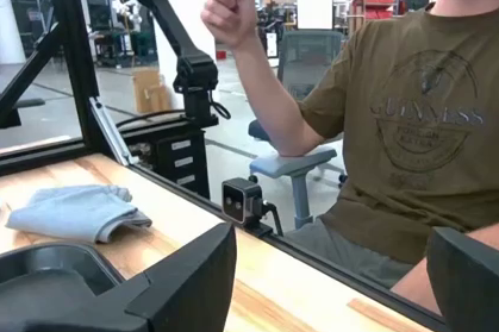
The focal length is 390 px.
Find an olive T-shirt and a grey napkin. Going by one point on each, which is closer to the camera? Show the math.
Olive T-shirt: pixel (442, 93), depth ≈ 56.9 cm
Grey napkin: pixel (80, 212), depth ≈ 44.8 cm
Depths: 44.8 < 56.9
Answer: grey napkin
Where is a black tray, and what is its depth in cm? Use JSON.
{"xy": [35, 282], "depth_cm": 37.2}
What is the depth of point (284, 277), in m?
0.38
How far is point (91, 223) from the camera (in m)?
0.43
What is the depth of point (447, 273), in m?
0.09
